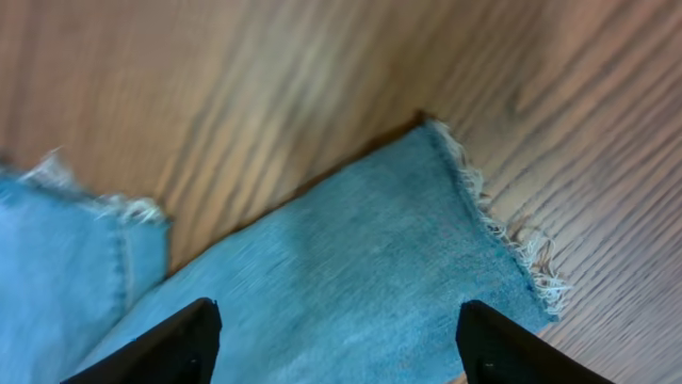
how far sideways is the frayed hem at (534,251) from the tool tip
In millimeters, please. Just the number. Count right as positive. Answer: +97
Sighting down the gripper, is the denim at (339,283) within 30 mm of that line? Return a boolean. Answer: False
How far does the frayed hem at (534,251) lie from the point of view of this shot? In millimeters, please. Just the number. Answer: 170
